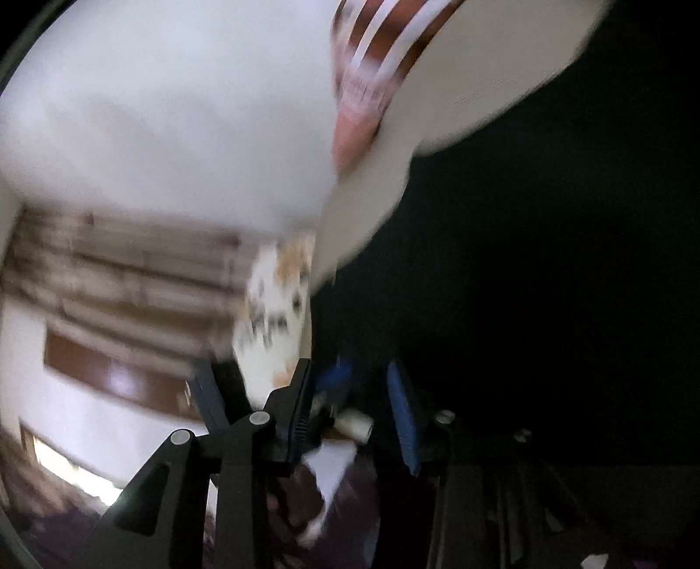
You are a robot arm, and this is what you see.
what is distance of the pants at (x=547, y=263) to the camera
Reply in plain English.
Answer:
The image puts the pants at (x=547, y=263) at a depth of 95mm.
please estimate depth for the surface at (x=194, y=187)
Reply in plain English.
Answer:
Judging by eye, the surface at (x=194, y=187) is 922mm from the camera.
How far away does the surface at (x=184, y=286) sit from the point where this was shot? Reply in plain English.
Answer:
The depth of the surface at (x=184, y=286) is 1086mm.
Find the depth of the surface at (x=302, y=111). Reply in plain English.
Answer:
Relative to the camera, the surface at (x=302, y=111) sits at a depth of 604mm.
